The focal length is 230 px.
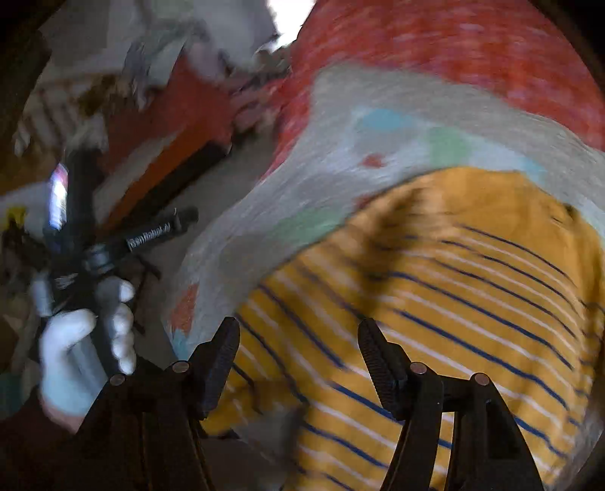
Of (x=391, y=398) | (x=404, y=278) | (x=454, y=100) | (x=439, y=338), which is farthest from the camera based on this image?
(x=454, y=100)

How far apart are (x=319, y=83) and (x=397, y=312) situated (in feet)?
1.33

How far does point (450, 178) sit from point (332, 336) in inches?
8.09

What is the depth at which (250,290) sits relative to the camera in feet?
0.66

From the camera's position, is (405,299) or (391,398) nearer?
(391,398)

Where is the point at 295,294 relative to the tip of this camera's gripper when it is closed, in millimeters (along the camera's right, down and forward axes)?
(-4, -8, 57)

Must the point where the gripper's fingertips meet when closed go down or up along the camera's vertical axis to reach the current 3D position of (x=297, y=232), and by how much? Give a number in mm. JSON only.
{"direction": "up", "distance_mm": 63}

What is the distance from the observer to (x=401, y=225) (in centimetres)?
20.3

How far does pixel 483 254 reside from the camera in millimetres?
160

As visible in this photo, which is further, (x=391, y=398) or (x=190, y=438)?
(x=391, y=398)

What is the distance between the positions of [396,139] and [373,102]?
0.08m

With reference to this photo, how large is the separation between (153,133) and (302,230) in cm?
145.4

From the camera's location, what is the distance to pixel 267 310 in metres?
0.18

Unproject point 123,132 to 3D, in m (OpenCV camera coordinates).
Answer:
(-1.162, -0.839, 1.033)

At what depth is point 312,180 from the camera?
293 mm

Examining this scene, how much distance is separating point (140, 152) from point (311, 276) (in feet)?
4.99

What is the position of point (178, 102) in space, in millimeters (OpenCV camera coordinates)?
(-687, -894, 970)

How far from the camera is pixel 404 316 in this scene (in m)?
0.15

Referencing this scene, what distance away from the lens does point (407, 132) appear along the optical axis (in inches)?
10.48

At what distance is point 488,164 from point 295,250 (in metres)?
0.27

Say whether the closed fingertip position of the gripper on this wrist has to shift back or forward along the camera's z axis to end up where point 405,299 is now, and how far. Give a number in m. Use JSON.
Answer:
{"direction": "forward", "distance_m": 0.026}

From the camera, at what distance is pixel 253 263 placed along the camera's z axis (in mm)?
222

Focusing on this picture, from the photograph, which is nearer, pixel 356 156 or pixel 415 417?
pixel 415 417

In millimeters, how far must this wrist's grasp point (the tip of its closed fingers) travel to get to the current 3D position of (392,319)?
66

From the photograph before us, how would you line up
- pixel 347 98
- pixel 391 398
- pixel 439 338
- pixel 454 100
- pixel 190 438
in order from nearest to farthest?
pixel 190 438 < pixel 391 398 < pixel 439 338 < pixel 454 100 < pixel 347 98

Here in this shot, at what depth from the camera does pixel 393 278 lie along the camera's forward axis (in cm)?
16.9

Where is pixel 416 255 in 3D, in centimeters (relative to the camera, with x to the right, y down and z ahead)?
(9.9, -0.3, 17.9)
